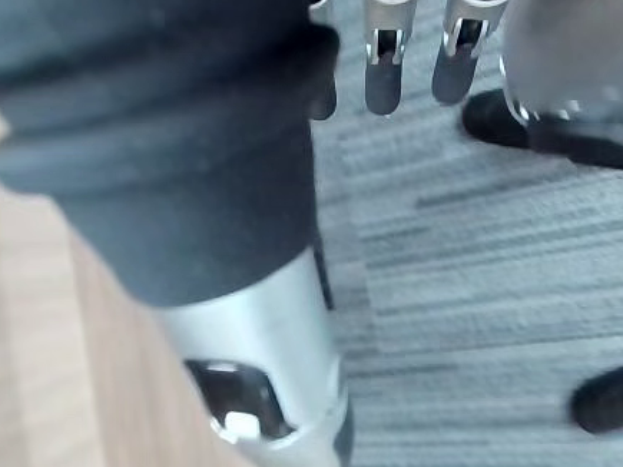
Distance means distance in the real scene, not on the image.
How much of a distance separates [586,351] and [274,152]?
1.923 feet

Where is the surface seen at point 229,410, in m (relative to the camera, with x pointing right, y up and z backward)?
(-0.014, -0.030, -0.077)

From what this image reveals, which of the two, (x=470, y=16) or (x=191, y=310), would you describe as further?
(x=470, y=16)

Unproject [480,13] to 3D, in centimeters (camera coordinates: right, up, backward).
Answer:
(4.9, 6.4, -12.0)

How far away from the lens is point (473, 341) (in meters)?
0.563

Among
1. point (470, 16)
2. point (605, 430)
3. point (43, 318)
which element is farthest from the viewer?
point (43, 318)

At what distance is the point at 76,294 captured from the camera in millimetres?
736

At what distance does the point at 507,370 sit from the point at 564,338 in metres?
0.080

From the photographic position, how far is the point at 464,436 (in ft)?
1.880

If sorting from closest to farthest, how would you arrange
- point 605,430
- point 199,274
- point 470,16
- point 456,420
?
point 199,274 < point 470,16 < point 605,430 < point 456,420

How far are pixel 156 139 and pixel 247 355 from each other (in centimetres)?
3.4

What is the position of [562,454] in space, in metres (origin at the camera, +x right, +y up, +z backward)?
(0.306, -0.270, -0.528)

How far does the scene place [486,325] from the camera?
55.6 cm

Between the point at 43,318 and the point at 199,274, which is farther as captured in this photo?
the point at 43,318

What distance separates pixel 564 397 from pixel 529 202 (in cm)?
24.1

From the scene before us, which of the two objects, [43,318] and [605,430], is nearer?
[605,430]

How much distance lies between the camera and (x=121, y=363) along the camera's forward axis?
0.707 m

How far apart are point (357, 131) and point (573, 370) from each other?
41.4 centimetres

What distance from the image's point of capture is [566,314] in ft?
1.700

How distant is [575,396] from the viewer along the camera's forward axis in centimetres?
51.9

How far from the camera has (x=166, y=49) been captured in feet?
0.146

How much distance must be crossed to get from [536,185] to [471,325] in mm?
198

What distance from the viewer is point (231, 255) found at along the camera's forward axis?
2.42 inches
